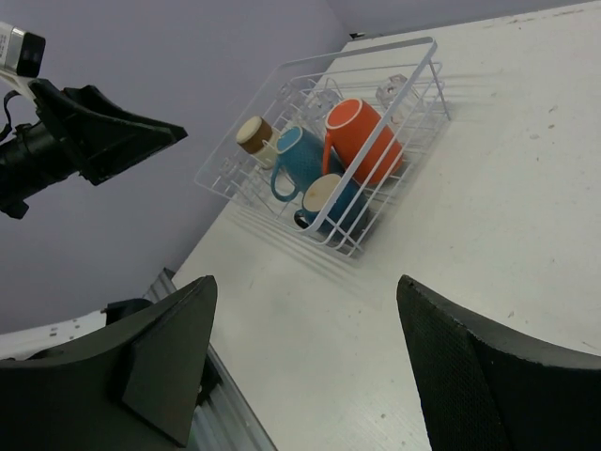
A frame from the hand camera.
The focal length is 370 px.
1. What distance separates the point at (286, 322) from the camera? Answer in a sentence.
The camera is 52.2 cm from the point at (286, 322).
2. The point at (195, 23) farther than the point at (504, 61) by? Tell me briefly.
21.3 cm behind.
3. Which is further into the scene, the point at (271, 279) or the point at (6, 264)? Answer in a sentence.
The more distant is the point at (6, 264).
